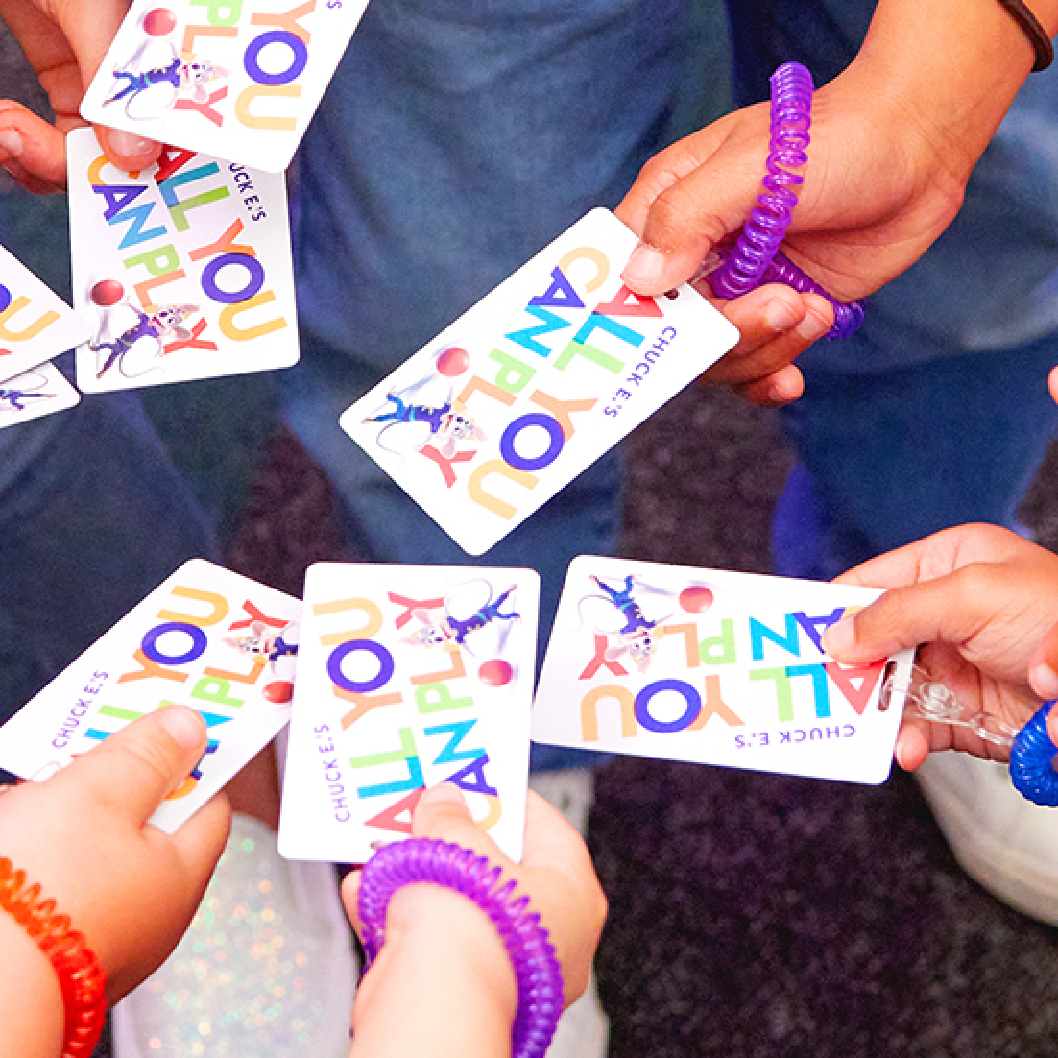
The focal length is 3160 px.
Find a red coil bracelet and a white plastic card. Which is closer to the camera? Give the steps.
Red coil bracelet: pixel (24, 909), depth: about 66.1 cm
White plastic card: pixel (534, 384), depth: about 80.8 cm
Comparison: 66.1 < 80.8
Answer: red coil bracelet
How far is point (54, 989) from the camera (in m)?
0.66
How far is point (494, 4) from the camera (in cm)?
84.0
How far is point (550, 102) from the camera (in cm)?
85.6
